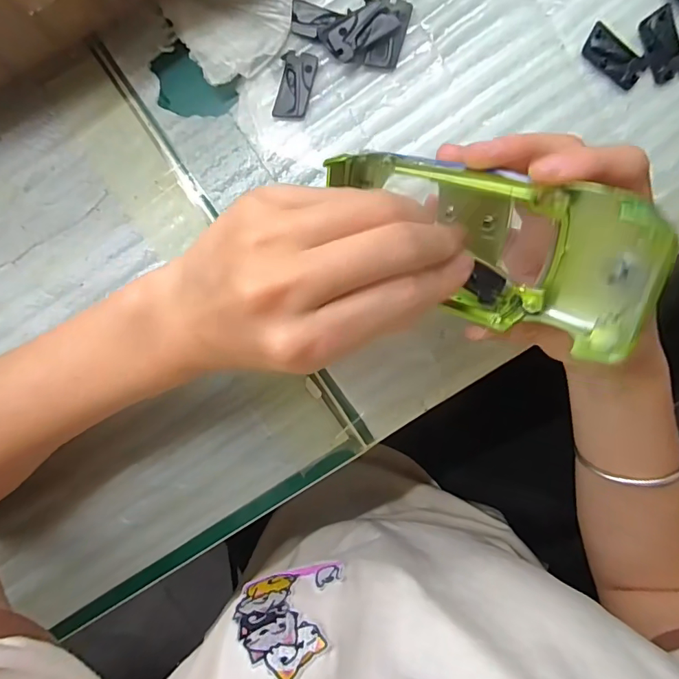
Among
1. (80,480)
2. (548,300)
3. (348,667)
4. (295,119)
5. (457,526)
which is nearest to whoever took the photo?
(548,300)

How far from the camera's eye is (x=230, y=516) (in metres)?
0.274

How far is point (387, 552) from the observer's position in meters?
0.269

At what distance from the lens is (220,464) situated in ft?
0.879

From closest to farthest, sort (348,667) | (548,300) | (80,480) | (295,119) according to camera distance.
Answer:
(548,300)
(348,667)
(295,119)
(80,480)

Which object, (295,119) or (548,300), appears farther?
(295,119)

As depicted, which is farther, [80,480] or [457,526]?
[457,526]

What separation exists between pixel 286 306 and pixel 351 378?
0.433 feet

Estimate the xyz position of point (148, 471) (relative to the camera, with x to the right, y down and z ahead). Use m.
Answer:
(-0.112, 0.078, 0.267)

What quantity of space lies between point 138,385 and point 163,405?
0.244ft

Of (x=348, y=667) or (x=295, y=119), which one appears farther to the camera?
(x=295, y=119)

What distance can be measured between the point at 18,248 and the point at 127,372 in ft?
0.446

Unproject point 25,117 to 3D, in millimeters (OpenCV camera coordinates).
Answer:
(-171, -121, 248)

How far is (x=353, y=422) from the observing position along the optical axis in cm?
26.4

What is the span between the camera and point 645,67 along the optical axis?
0.232 m

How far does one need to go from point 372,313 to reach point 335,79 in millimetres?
164

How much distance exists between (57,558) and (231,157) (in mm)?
263

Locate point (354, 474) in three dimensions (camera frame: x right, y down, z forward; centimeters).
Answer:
(1.3, 11.8, 39.8)

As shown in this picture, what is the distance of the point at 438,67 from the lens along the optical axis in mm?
239

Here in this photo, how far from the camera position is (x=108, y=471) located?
0.267m

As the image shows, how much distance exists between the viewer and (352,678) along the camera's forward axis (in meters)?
0.197

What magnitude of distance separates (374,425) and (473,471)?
7.01 inches

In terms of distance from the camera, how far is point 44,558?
28.0cm
